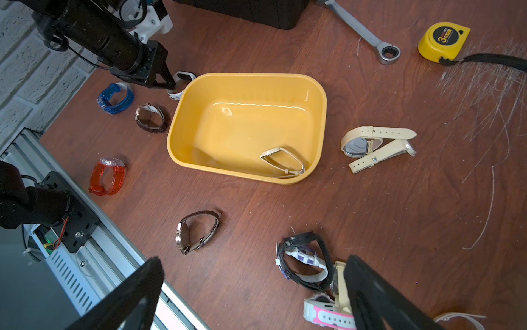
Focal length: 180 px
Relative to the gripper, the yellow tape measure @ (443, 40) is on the right.
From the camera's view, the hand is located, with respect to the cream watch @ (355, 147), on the left.
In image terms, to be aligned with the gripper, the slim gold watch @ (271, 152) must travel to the left.
